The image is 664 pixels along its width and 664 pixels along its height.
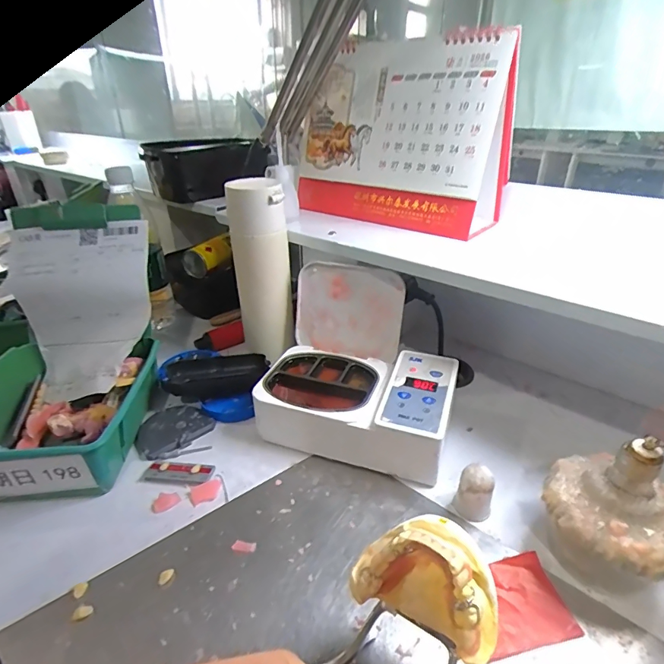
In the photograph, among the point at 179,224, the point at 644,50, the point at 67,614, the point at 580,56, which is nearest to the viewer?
the point at 67,614

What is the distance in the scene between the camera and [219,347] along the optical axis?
58.0 centimetres

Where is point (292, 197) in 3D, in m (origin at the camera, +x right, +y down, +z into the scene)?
(-0.049, -0.168, 0.532)

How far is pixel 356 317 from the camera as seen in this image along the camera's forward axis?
49.4 cm

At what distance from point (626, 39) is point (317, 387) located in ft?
1.560

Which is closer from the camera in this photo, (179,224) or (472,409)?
(472,409)

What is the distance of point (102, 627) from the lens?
0.926ft

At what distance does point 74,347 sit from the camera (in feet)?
1.573

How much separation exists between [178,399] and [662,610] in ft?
1.504

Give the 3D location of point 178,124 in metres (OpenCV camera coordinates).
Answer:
(-0.757, -1.022, 2.091)

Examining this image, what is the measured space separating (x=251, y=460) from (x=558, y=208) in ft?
1.373

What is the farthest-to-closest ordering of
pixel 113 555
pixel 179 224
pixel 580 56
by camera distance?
pixel 179 224
pixel 580 56
pixel 113 555

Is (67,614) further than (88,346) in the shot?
No

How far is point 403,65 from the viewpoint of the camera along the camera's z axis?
0.493 metres

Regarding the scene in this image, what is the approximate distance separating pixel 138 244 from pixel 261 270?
5.36 inches

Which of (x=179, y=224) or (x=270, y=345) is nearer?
(x=270, y=345)

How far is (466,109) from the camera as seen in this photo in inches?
17.15

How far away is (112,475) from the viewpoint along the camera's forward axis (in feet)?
1.248

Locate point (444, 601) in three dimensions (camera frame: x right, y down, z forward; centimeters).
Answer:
(5.9, 14.1, 22.3)

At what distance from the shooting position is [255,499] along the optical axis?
0.371 metres

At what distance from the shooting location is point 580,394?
487mm

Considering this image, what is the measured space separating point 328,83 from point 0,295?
481 millimetres

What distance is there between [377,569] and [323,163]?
0.483 meters
